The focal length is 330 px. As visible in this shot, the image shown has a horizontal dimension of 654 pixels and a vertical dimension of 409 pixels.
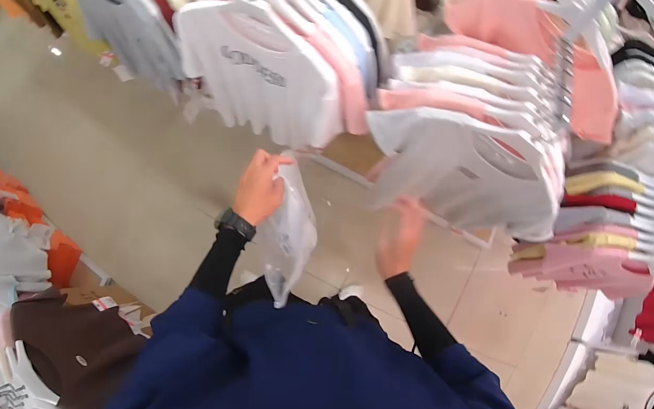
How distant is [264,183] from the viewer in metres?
0.514

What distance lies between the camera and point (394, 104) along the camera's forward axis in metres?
0.642

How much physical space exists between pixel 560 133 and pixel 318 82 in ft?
1.830

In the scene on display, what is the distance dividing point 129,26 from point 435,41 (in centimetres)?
81.7

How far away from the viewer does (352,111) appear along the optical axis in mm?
717

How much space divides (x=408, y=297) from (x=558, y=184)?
41.4 centimetres

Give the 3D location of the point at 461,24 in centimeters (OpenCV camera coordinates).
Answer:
(30.4, -38.6, 58.9)

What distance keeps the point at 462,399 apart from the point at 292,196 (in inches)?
17.36

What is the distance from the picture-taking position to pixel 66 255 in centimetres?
118.8

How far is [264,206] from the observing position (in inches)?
19.97

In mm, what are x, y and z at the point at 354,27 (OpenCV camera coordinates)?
(62, -360, 595)

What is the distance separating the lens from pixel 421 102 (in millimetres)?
589

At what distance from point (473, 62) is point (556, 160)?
274 millimetres

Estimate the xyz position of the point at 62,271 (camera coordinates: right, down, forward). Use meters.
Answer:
(-1.223, 0.347, 1.122)

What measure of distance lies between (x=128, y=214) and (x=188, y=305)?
1682mm

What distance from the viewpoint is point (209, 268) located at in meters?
0.472

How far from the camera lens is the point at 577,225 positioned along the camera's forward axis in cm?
62.5

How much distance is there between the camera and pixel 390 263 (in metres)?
0.547
